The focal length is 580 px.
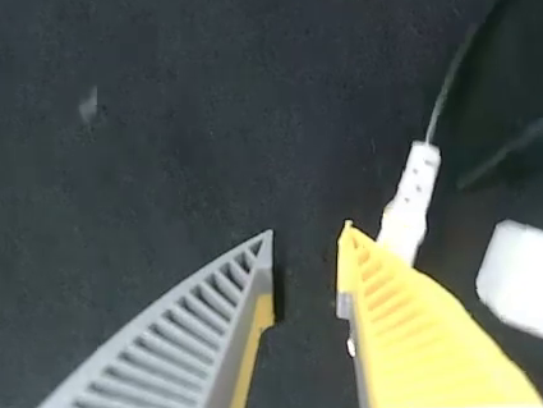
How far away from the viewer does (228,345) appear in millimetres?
98

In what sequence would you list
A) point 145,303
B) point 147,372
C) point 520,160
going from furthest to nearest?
point 145,303, point 520,160, point 147,372

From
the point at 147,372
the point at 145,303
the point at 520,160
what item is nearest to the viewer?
the point at 147,372

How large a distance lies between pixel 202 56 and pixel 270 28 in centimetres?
2.1

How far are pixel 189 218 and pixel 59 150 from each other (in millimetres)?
43

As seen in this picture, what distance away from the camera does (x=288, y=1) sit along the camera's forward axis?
0.156 meters

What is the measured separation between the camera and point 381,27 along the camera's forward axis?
153mm

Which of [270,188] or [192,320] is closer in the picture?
[192,320]

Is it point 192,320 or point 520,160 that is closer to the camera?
point 192,320

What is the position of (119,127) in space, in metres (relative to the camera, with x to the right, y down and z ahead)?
(-0.043, -0.022, 0.168)

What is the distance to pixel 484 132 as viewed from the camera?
152mm

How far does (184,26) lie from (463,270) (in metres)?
0.102

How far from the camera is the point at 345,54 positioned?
0.510ft

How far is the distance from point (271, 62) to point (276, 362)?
84 mm

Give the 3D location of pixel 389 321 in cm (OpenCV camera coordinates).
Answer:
(2.1, 2.1, 10.3)

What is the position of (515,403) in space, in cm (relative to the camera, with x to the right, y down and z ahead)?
(3.4, 2.8, 8.1)

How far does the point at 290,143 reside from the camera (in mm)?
161

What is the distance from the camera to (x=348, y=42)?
155 mm

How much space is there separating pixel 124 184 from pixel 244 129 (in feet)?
0.125

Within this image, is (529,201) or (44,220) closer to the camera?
(529,201)

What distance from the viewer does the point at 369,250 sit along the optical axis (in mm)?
125

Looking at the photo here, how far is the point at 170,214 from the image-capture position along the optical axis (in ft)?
0.552

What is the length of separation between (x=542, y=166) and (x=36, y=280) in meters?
0.146
